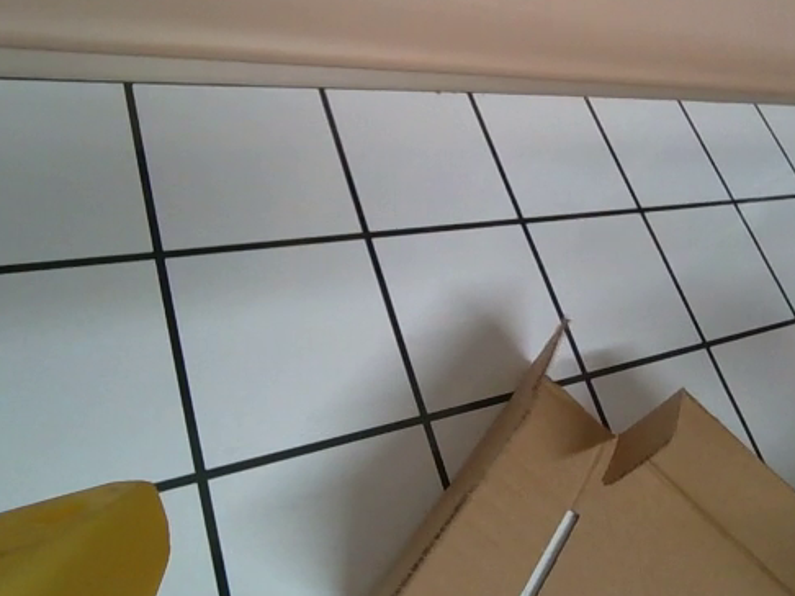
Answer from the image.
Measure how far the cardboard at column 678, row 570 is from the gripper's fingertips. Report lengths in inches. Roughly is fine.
Distance is 11 in.

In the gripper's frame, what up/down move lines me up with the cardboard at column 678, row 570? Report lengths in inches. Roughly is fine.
It's 8 in down.

